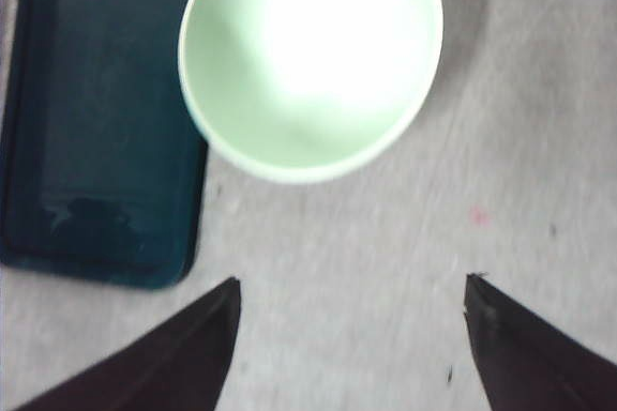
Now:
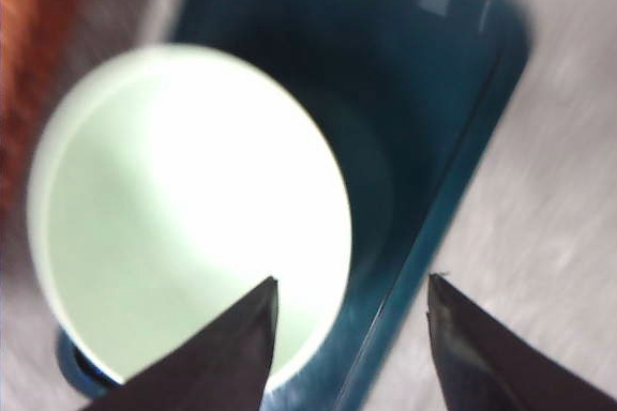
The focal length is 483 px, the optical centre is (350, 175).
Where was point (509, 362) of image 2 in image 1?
on the gripper
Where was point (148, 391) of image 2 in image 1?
on the gripper
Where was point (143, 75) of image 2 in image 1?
out of view
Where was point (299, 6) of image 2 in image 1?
out of view
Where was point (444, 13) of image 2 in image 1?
out of view
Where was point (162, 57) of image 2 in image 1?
out of view
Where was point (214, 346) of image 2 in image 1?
on the gripper
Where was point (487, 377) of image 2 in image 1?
on the gripper
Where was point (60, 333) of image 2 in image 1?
out of view
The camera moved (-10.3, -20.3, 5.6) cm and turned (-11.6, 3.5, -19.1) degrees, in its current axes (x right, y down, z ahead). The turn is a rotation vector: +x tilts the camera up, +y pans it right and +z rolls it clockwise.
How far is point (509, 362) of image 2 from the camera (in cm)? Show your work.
Same point in image 1: it moves with the camera, so can't triangulate
Depth by eye ≈ 8.2 cm
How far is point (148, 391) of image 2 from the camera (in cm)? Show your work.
Same point in image 1: it moves with the camera, so can't triangulate
Depth by eye ≈ 7.5 cm
